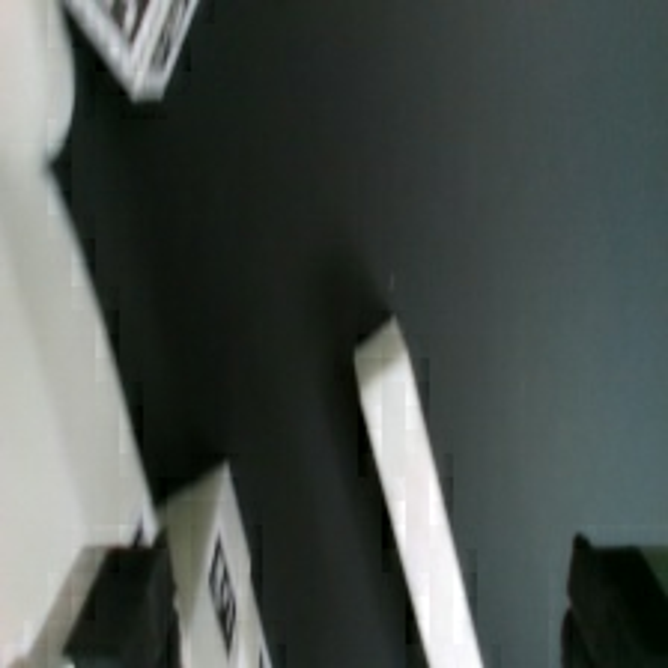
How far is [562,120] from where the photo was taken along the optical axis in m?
0.20

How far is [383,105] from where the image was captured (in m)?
0.20

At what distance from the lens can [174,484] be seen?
0.22 meters

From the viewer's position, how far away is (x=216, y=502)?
19.7 centimetres

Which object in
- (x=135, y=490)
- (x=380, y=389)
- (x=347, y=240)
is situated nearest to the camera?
(x=135, y=490)

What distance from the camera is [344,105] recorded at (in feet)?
0.65

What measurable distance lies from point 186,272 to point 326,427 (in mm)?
73

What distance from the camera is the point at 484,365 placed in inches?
8.54

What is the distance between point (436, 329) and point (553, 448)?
67 millimetres

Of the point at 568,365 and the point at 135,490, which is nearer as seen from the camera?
the point at 135,490

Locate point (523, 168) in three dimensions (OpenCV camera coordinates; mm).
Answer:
(80, -39, 205)

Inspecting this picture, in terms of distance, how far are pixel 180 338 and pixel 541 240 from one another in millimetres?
161

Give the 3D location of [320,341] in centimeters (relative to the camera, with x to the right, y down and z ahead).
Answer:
(-0.8, 0.3, 21.1)

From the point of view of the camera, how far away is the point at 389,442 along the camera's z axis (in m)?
0.19

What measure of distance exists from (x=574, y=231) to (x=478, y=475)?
0.08m

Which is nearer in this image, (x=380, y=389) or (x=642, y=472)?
(x=380, y=389)

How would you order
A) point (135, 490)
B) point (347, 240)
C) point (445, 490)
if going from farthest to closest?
1. point (445, 490)
2. point (347, 240)
3. point (135, 490)

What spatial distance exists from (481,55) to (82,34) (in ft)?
0.53

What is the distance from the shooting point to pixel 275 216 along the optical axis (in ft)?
0.66

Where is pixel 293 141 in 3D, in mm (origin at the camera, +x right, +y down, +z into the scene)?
(-19, -44, 198)

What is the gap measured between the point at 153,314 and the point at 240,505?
0.06 m

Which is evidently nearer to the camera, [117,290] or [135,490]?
[135,490]

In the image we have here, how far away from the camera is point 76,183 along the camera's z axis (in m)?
0.19
